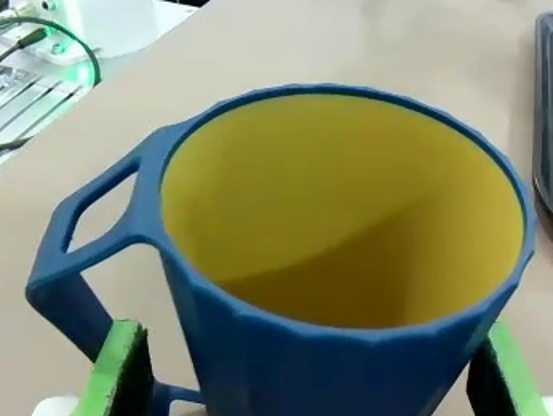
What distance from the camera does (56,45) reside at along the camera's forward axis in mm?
611

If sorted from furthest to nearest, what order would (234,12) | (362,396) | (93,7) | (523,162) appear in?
(93,7) > (234,12) > (523,162) > (362,396)

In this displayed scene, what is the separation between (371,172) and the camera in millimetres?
131

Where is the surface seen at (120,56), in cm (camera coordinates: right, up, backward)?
(-18.3, 17.3, -63.9)

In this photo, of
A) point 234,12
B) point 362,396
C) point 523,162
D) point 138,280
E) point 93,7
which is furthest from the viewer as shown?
point 93,7

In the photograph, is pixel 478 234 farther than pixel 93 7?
No

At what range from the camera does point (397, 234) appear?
134 millimetres

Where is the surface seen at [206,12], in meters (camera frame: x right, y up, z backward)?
(-0.058, 0.159, -0.451)

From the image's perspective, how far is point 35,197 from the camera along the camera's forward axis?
0.281 metres

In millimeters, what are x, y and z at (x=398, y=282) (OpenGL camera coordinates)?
(30, -18, -138)

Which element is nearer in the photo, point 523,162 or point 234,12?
point 523,162

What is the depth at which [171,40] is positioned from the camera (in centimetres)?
41.1

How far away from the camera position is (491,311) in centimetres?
9.2

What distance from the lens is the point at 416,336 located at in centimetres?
8.7

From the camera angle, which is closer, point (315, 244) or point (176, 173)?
point (176, 173)

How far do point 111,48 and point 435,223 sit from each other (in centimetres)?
58.2

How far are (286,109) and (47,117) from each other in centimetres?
51.7

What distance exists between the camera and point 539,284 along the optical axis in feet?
0.831

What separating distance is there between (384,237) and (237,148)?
1.63 inches

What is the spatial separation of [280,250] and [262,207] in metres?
0.014

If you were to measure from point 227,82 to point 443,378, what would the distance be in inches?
11.75

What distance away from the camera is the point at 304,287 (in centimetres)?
15.0
